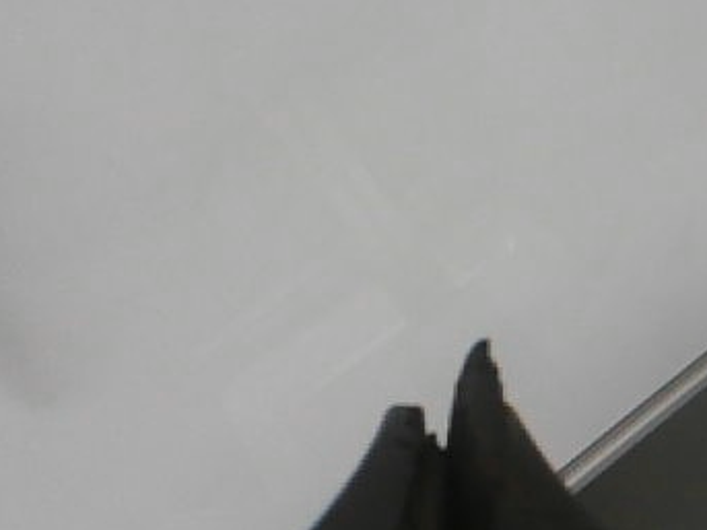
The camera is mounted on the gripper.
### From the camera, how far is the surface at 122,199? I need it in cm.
About 35.0 centimetres.

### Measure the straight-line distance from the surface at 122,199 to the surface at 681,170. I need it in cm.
About 24.4 centimetres.

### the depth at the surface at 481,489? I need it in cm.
About 10.1 centimetres.

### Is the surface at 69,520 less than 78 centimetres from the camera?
Yes.

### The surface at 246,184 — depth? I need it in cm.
About 36.6 centimetres.

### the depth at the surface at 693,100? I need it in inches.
About 17.1 inches.

